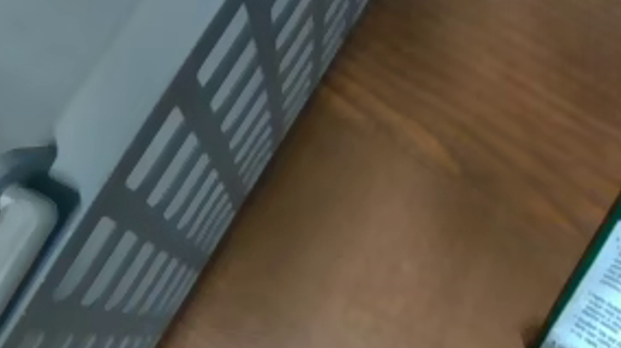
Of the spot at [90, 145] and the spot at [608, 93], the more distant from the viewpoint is the spot at [608, 93].
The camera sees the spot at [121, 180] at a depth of 0.152 meters.
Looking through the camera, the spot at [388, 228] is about 0.404 meters away.
